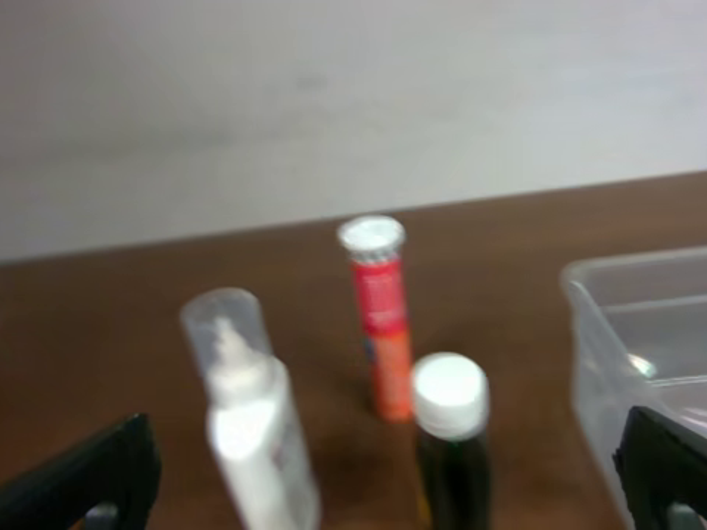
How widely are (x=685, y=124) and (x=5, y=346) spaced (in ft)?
2.65

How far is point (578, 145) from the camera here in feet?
1.94

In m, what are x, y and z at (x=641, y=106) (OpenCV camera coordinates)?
(0.361, -0.199, 0.567)

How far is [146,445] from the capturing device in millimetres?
95

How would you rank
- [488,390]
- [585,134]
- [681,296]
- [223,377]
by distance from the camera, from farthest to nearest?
1. [585,134]
2. [488,390]
3. [681,296]
4. [223,377]

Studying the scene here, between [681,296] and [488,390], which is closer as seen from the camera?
[681,296]

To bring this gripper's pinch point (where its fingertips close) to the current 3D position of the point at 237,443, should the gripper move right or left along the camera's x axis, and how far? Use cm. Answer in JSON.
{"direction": "left", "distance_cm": 5.5}

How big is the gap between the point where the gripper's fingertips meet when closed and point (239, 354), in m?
0.12

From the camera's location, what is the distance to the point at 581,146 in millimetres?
593

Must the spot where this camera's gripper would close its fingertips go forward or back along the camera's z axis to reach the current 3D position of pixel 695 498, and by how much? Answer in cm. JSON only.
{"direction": "back", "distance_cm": 2.6}

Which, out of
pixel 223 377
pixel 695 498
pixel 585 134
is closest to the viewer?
pixel 695 498

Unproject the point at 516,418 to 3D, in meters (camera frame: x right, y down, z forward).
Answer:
(0.106, 0.100, 0.302)

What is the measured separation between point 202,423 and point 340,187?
0.36 m

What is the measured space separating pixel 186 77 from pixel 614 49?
1.634 feet

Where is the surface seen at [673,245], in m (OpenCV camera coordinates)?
(0.322, -0.020, 0.453)

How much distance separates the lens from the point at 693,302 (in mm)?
279

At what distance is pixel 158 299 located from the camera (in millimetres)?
514

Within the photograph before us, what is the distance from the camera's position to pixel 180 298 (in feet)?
1.67

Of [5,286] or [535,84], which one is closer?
[535,84]

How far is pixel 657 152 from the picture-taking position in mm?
596

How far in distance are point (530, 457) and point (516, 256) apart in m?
0.25

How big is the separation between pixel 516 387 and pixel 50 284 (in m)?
0.53

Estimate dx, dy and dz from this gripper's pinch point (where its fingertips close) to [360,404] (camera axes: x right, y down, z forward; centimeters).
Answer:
(-0.2, 6.4, 24.2)

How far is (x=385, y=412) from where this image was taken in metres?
0.32

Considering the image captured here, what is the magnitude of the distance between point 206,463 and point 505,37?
1.702ft

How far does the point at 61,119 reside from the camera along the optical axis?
22.99 inches

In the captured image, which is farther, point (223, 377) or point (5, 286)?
point (5, 286)
